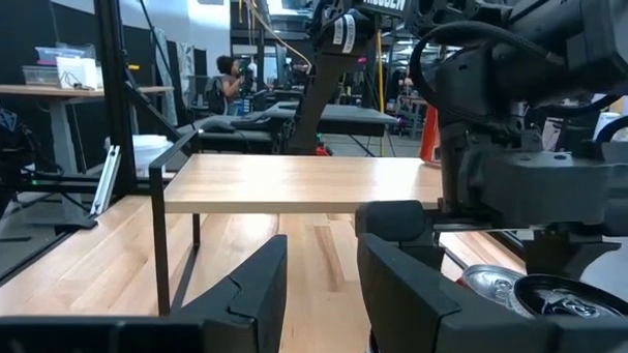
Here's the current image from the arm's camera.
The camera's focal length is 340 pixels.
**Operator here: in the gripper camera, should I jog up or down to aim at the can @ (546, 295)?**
down

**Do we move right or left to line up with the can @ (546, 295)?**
right

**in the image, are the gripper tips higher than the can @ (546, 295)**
yes

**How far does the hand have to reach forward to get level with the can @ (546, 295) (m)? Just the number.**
0.046

